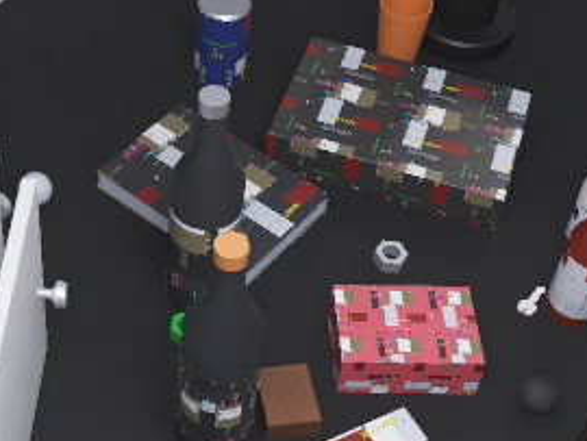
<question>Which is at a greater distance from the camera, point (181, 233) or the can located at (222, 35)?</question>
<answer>can located at (222, 35)</answer>
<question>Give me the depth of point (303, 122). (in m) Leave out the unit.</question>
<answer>1.56</answer>
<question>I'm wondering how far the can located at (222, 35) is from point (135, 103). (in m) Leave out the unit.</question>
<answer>0.14</answer>
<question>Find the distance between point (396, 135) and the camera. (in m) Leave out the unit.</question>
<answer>1.57</answer>
